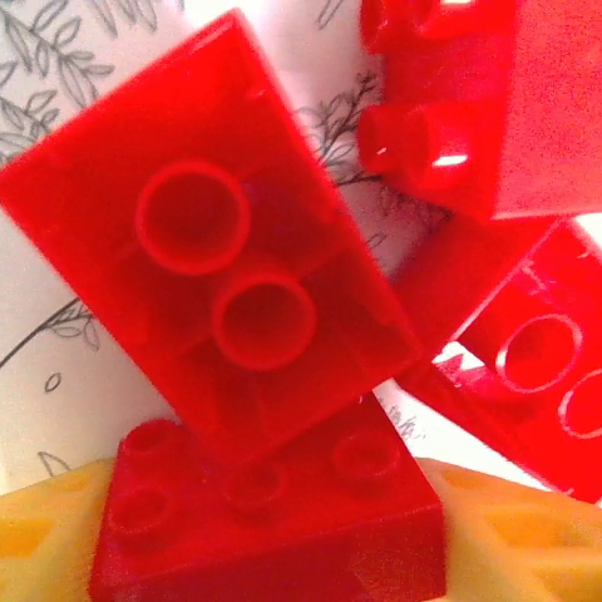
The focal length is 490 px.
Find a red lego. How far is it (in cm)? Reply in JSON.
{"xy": [336, 519], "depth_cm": 6.6}
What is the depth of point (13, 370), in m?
0.083
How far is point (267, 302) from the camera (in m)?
0.064
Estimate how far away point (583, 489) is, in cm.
8.3
